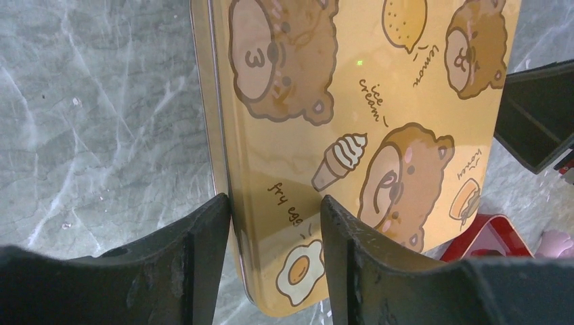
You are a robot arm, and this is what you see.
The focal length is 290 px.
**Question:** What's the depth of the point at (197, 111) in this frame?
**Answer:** about 0.179 metres

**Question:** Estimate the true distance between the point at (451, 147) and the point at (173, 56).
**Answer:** about 0.178 metres

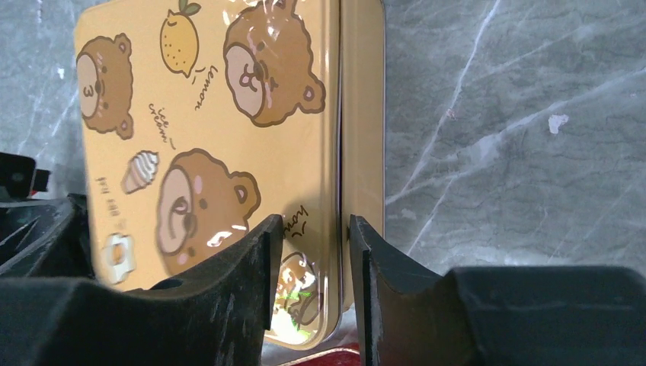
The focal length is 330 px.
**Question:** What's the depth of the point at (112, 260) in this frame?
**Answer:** about 0.210 metres

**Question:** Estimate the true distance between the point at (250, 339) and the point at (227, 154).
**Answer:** about 0.095 metres

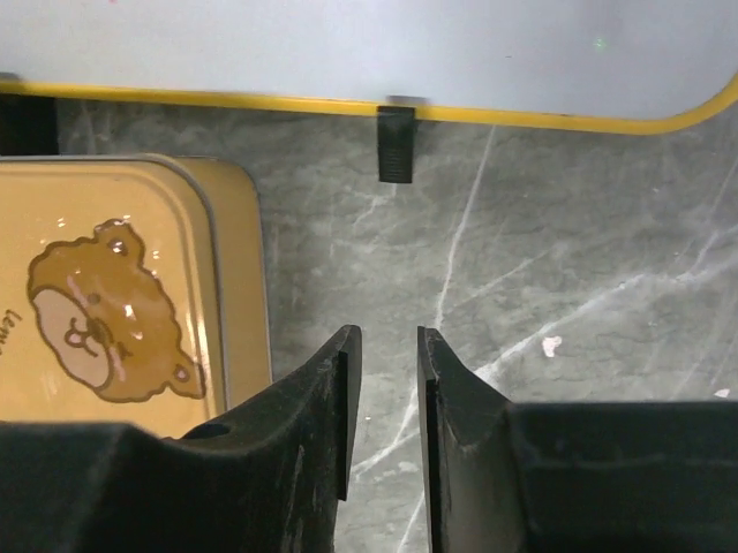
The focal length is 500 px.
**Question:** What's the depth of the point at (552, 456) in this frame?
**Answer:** about 0.032 metres

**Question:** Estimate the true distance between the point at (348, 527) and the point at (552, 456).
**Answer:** about 0.239 metres

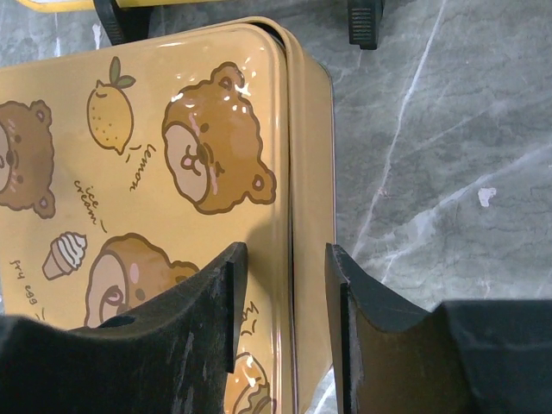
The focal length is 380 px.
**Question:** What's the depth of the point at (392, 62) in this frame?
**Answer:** about 0.189 metres

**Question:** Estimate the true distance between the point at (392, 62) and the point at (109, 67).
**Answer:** about 0.137 metres

